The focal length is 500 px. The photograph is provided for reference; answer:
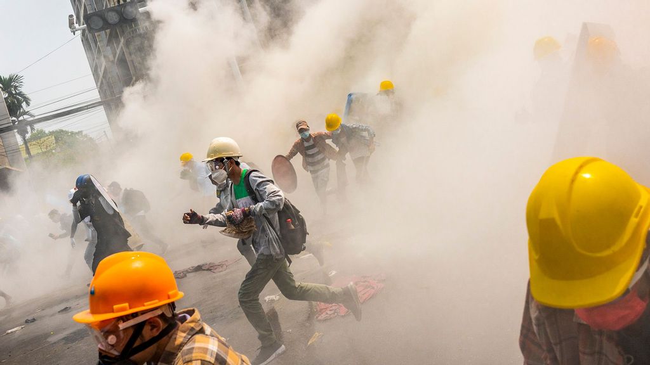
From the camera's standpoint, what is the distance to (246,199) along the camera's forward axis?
378 centimetres

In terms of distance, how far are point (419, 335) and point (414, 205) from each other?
157 inches

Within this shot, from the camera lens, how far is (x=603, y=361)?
4.37 feet

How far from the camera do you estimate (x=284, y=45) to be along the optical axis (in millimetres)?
15414

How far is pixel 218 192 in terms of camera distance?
415 centimetres

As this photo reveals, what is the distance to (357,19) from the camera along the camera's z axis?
1473cm

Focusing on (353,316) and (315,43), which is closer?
(353,316)

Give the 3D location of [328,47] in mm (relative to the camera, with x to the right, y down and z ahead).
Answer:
(104, -4007, 14953)

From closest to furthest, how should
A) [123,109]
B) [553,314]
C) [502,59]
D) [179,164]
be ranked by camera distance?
1. [553,314]
2. [502,59]
3. [179,164]
4. [123,109]

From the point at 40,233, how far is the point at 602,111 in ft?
50.0

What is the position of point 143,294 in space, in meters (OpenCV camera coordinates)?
(-0.58, 0.36, 1.62)

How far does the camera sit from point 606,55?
4.93 m

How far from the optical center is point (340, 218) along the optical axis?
8.30 metres

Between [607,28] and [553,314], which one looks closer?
[553,314]

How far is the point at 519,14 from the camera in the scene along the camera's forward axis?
39.5 feet

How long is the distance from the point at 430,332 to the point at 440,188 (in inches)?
167

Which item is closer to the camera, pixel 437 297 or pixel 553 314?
pixel 553 314

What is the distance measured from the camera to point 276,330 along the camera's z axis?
4.34 m

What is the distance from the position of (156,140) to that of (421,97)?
10.1m

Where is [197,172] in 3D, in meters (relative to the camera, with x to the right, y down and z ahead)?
(-2.19, -0.18, 8.68)

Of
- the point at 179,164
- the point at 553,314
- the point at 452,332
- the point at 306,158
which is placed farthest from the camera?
the point at 179,164

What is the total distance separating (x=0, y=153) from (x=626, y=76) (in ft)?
106

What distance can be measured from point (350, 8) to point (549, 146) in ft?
30.5
